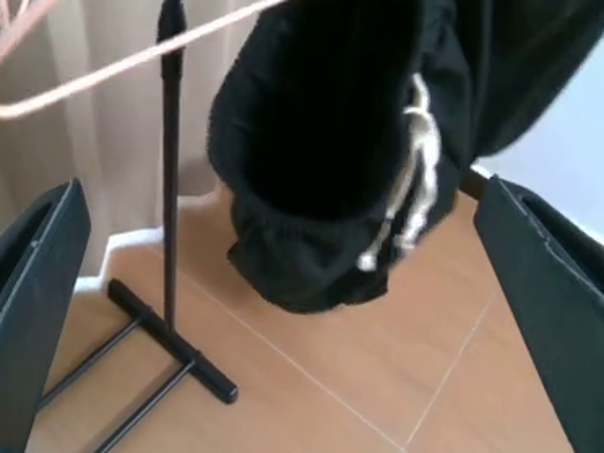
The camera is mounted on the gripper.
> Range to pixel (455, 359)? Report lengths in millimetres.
1277 mm.
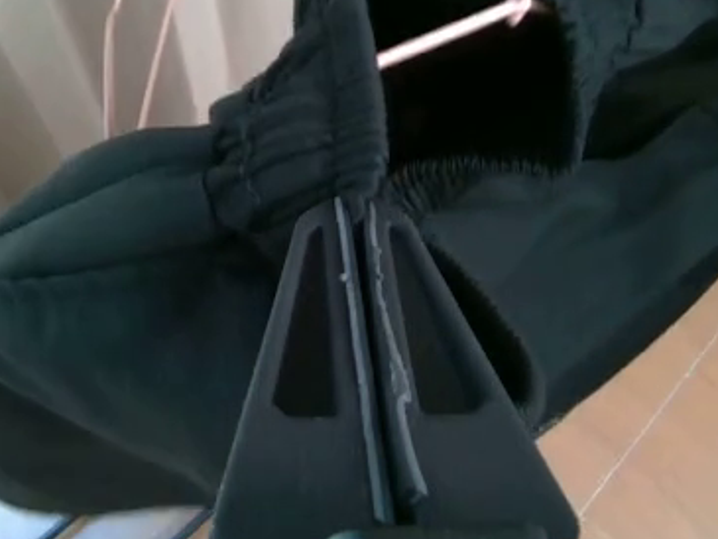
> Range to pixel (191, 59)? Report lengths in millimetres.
836 mm.
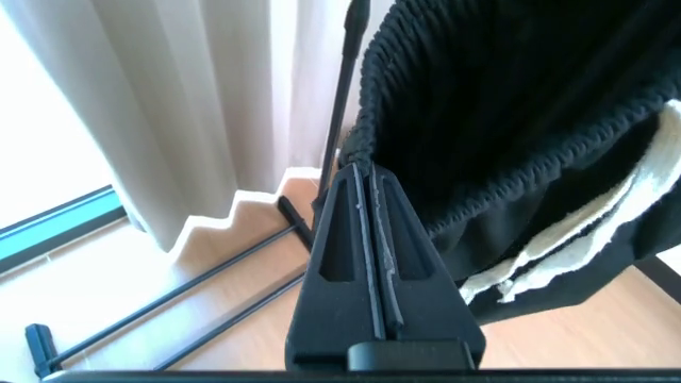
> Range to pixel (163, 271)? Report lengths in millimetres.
1028 mm.
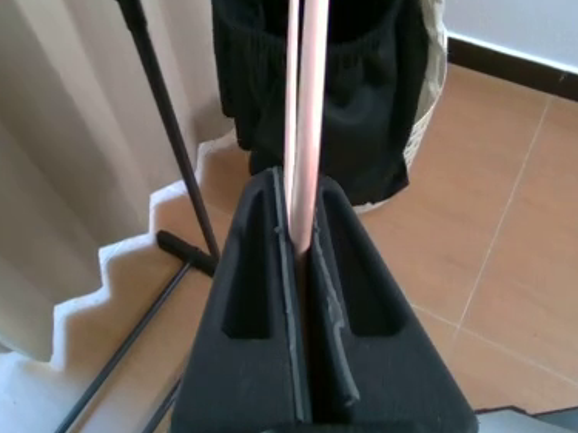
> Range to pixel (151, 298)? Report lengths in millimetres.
1200 mm.
